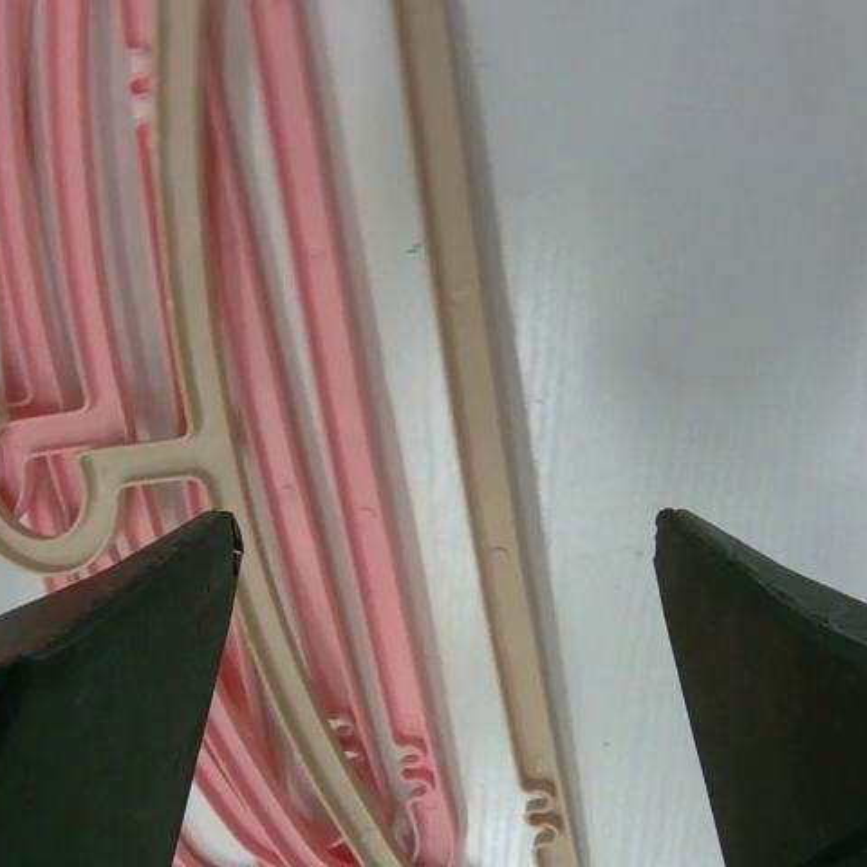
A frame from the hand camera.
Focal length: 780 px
Q1. Suppose the picture is drawn on a screen starting at its bottom row. Which shows up first, the beige strip at pixel column 419, row 53 or the beige hook at pixel column 197, row 456?
A1. the beige hook

Q2. Splitting the picture with one vertical line so the beige hook at pixel column 197, row 456 and the beige strip at pixel column 419, row 53 land on different sides, which side gets the beige strip at pixel column 419, row 53: right or left?
A2. right

Q3. If the beige hook at pixel column 197, row 456 were nudged slightly rightward in the image, would it get farther sideways from the beige strip at pixel column 419, row 53?
A3. no

